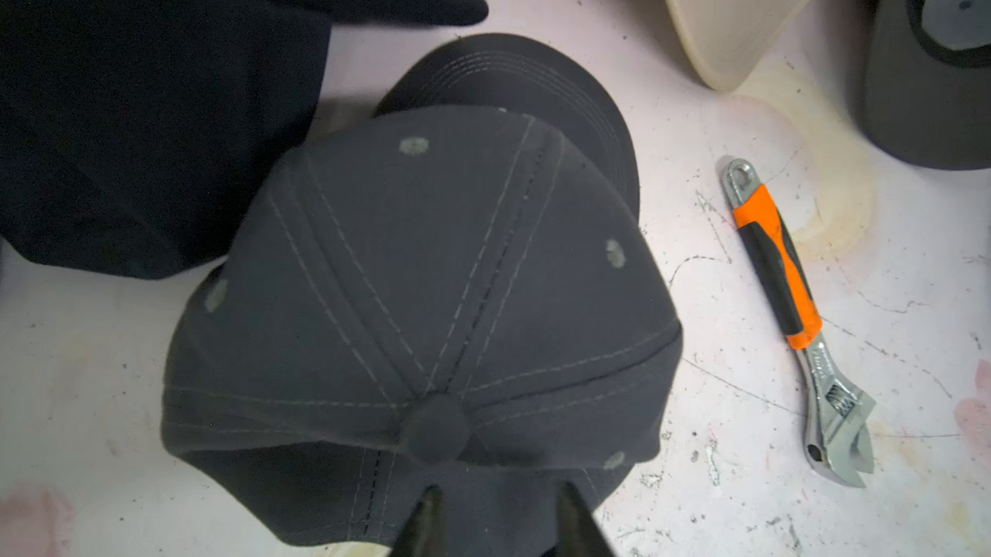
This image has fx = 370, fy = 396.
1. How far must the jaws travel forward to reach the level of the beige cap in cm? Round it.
The beige cap lies ahead of the gripper tips, along the gripper axis, by 24 cm.
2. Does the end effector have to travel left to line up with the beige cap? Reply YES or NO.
NO
